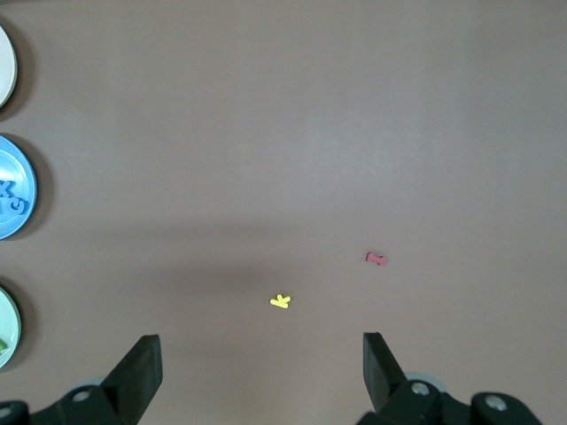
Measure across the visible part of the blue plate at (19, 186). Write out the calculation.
Physical size ~ 14.5 cm
Opposite edges: (18, 149), (18, 229)
Apparent size = 229 - 149 = 80 px
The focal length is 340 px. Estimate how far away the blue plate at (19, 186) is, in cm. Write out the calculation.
Distance = focal length * physical size / apparent size = 340 * 14.5 / 80 = 61.6 cm
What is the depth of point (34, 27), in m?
0.601
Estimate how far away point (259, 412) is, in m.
0.653
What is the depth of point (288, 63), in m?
0.591
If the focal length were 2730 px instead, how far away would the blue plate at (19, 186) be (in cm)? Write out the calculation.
Distance = focal length * physical size / apparent size = 2730 * 14.5 / 80 = 494.8 cm
